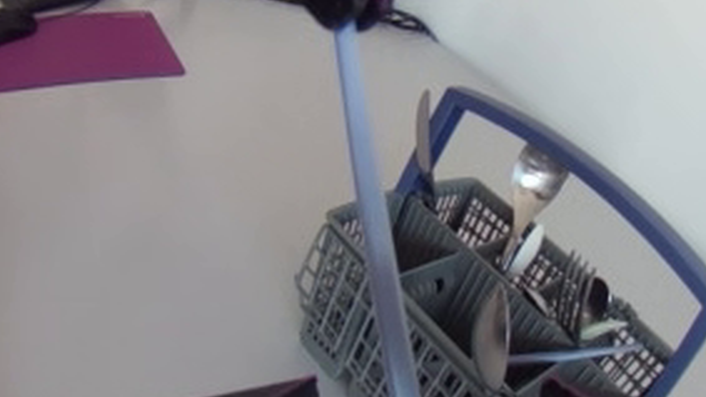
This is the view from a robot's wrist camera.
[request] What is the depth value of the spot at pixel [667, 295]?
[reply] 59.7 centimetres.
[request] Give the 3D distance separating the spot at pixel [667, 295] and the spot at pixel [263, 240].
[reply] 47.1 centimetres.
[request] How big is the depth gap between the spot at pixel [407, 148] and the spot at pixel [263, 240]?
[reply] 20.9 centimetres.
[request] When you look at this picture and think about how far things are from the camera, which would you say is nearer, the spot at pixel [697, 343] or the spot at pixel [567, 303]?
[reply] The spot at pixel [697, 343].
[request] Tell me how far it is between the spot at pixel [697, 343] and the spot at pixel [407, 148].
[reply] 50.2 centimetres.
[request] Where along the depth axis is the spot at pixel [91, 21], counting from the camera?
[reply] 80.1 centimetres.
